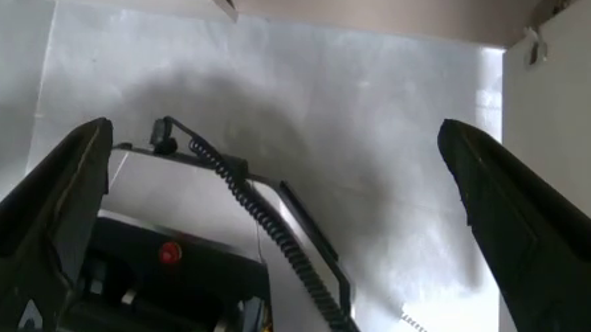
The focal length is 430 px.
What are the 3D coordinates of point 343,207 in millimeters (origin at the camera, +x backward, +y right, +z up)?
(-738, 78, -67)

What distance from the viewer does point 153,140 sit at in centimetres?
57.5

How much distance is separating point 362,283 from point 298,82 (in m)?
0.35

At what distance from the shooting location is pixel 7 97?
0.77 meters

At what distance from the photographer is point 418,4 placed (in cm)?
58.5

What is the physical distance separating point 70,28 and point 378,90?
0.60 metres

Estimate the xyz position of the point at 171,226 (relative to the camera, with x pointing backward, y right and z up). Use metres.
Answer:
(-0.544, -0.159, -0.077)

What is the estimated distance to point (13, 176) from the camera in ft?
2.74

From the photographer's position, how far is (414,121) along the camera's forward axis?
0.71 meters

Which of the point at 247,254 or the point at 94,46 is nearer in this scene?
the point at 247,254

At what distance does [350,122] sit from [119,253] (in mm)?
411

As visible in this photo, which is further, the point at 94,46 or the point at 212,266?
the point at 94,46

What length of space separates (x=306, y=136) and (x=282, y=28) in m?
0.19

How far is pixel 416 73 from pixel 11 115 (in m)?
0.76

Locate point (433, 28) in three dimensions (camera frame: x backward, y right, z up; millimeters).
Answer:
(-588, 183, 185)

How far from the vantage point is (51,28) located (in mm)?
808

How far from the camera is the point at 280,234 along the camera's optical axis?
1.661 feet

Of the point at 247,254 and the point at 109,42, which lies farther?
the point at 109,42

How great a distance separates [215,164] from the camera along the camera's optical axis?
1.716 ft

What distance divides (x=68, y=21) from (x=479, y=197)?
895 mm

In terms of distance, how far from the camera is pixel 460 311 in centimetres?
71.9
